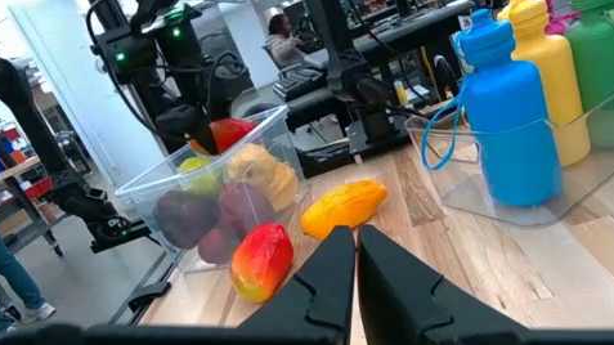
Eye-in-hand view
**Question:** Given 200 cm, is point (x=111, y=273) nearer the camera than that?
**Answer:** no

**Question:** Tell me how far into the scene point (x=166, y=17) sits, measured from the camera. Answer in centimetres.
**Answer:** about 59 cm

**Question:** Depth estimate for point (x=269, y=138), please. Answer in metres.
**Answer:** about 0.61 m

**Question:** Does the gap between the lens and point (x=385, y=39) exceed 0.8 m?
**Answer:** yes

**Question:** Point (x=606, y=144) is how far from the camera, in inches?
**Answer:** about 18 in

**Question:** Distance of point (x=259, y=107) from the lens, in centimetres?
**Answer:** about 120 cm

